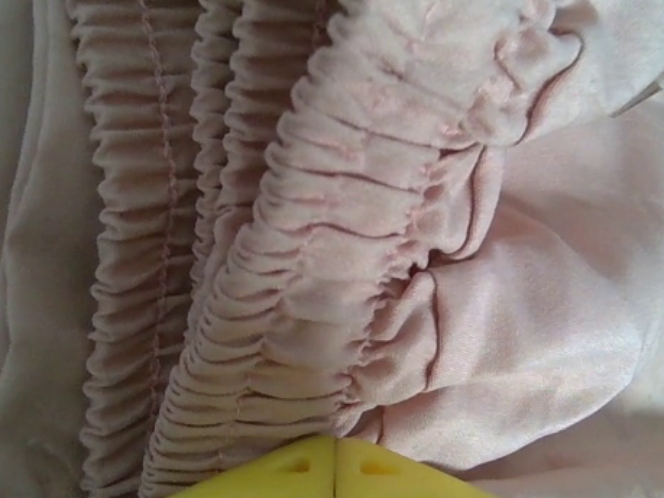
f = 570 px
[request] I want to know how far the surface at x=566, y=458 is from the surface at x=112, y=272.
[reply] 5.1 inches.
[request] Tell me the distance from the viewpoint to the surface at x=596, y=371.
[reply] 4.9 inches.
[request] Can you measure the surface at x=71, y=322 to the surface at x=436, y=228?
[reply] 2.3 inches.
